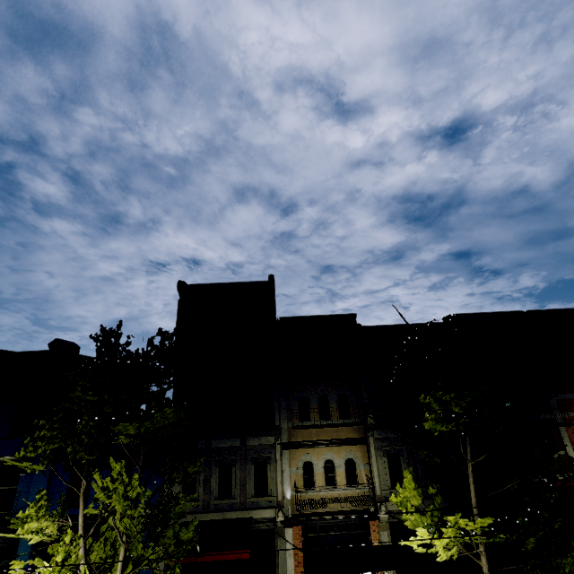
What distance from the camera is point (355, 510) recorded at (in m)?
12.6

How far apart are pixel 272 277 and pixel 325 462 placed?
934 centimetres

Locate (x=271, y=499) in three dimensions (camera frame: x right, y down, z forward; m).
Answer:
(-0.70, 9.39, 12.71)

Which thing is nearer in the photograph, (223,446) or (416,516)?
(416,516)

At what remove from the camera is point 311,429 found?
1381 cm

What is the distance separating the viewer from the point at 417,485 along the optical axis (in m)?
10.6

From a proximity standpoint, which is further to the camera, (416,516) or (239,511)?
(239,511)

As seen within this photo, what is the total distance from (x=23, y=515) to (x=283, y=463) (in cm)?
902

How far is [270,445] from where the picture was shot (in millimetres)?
13336

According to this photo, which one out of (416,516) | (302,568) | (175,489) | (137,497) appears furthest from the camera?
(175,489)

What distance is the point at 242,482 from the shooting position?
12.8 meters

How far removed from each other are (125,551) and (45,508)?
125 inches

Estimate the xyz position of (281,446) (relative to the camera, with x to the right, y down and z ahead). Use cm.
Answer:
(-27, 739, 1333)

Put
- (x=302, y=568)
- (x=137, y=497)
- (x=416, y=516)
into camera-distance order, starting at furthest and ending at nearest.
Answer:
(x=302, y=568) → (x=416, y=516) → (x=137, y=497)

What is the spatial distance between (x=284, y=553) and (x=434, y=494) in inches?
264

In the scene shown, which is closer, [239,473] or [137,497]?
[137,497]

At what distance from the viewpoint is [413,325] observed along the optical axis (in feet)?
49.4

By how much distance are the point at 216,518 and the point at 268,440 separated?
11.8 feet

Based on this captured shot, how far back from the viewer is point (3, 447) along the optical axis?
519 inches

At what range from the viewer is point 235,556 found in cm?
1058

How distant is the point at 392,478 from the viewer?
13.0 m

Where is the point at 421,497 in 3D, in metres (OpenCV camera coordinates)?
(4.77, 7.48, 10.20)

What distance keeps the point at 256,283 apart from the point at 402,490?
11.0 m
